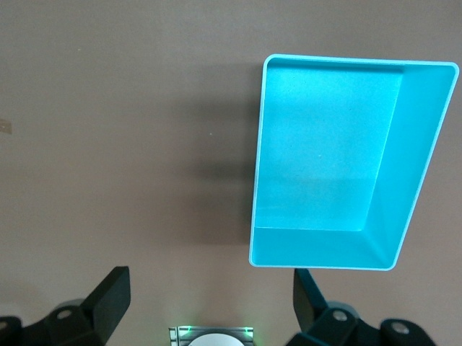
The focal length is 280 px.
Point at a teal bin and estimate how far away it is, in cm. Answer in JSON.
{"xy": [350, 126], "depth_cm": 46.5}
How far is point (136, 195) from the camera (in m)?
0.516
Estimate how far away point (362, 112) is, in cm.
45.7
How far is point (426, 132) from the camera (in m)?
0.385
